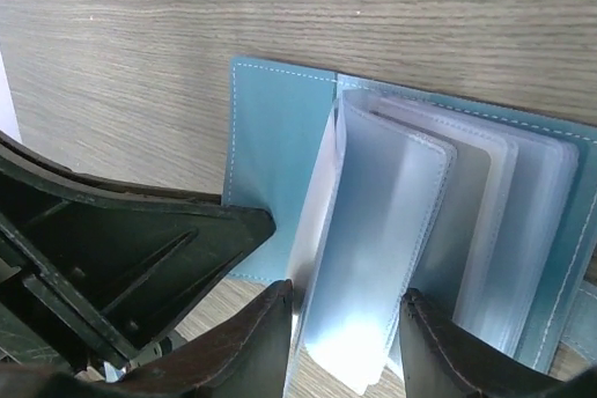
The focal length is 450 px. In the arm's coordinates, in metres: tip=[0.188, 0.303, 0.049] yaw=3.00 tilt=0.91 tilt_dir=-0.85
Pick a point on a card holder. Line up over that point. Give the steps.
Card holder: pixel (271, 150)
Where the gripper would land: (354, 291)
Error right in the picture: about -0.066 m
Error up in the picture: about 0.039 m
Picture right, in the arm's axes = (cos(yaw), sin(yaw)) = (cos(3.00), sin(3.00)) = (-0.990, 0.141)
Picture up, in the arm's axes = (-sin(yaw), cos(yaw)) = (-0.141, -0.990)
Move = error right * picture right + error up * picture up = -0.066 * (-0.990, 0.141) + 0.039 * (-0.141, -0.990) = (0.060, -0.048) m
New position = tip + move = (0.188, 0.303) + (0.060, -0.048) = (0.248, 0.255) m
Distance to move = sqrt(0.060^2 + (-0.048)^2) = 0.077 m
Lined up to begin with (within 0.02 m)? 0.077 >= 0.02, so no
